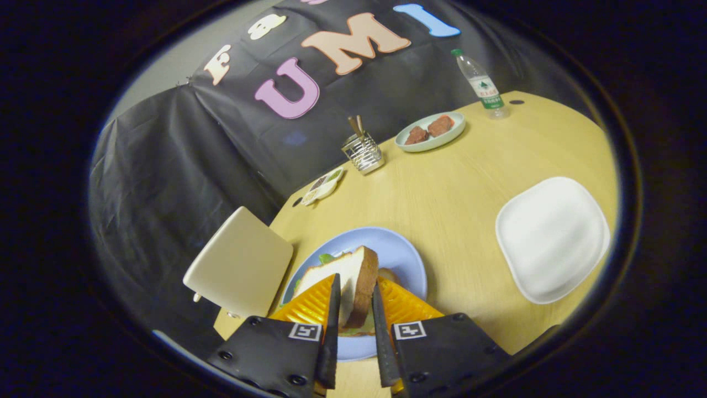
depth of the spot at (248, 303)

22.8 cm

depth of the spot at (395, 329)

6.2 cm

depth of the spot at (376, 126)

71.6 cm

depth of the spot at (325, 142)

80.2 cm

